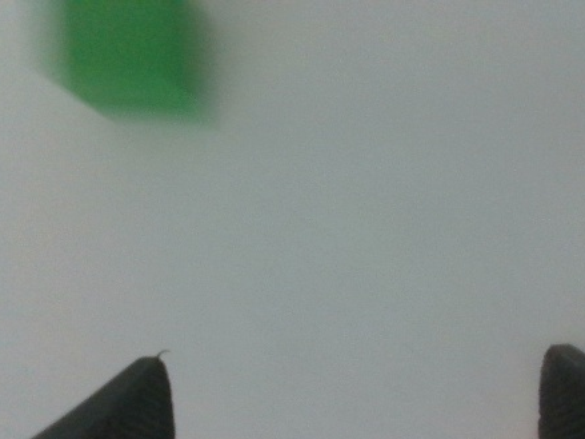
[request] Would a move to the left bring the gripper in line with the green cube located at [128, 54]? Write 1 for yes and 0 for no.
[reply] 1
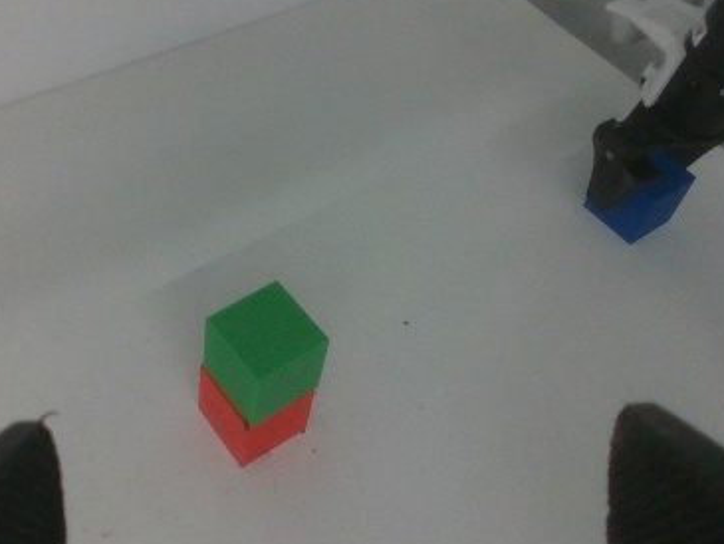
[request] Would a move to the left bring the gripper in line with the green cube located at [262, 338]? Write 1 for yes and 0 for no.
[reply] 1
